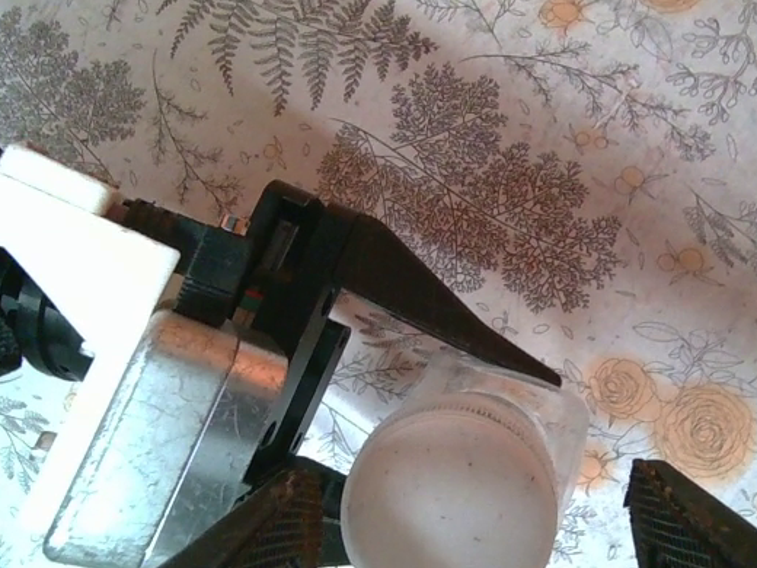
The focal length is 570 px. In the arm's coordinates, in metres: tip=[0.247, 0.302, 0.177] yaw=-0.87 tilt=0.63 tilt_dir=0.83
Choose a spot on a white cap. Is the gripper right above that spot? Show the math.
White cap: pixel (450, 507)
Spot straight below the gripper: (478, 487)
Offset right in the picture ~ -0.005 m
Offset up in the picture ~ -0.003 m
Picture right, in the arm's axes = (cos(yaw), sin(yaw)) = (cos(-0.87), sin(-0.87)) = (0.645, -0.764)
Picture up, in the arm's axes = (-sin(yaw), cos(yaw)) = (0.764, 0.645)
Move = offset right * picture right + offset up * picture up = -0.005 * (0.645, -0.764) + (-0.003) * (0.764, 0.645) = (-0.006, 0.002) m
New position = tip + move = (0.247, 0.302) + (-0.006, 0.002) = (0.241, 0.304) m
Distance to move = sqrt((-0.006)**2 + 0.002**2) = 0.006 m
Lined up (within 0.02 m)? 0.006 < 0.02, so yes
